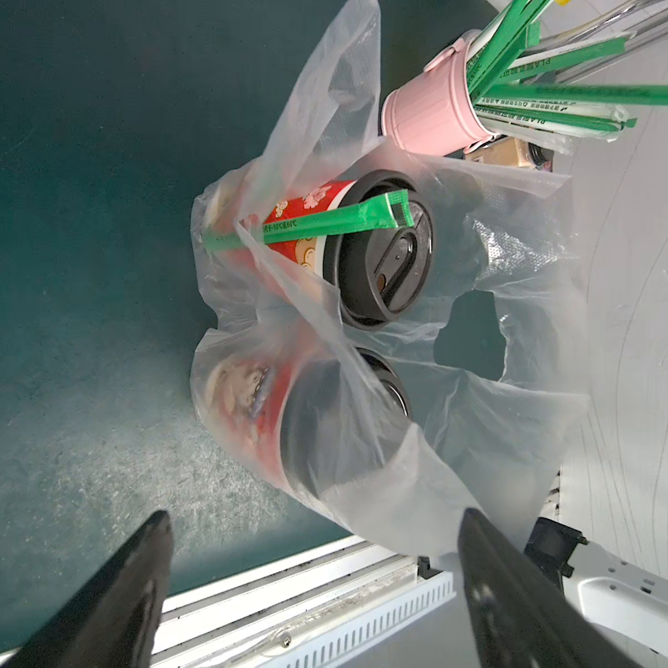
Check whether the pink mug near x=421, y=116 lies right of the TCP.
yes
Report the pink mug near x=421, y=116's offset above or below the gripper's aim line in the gripper frame.
Offset is 94 millimetres up.
Where along the depth axis is the pink mug near x=421, y=116, counting from the camera?
Roughly 406 millimetres.
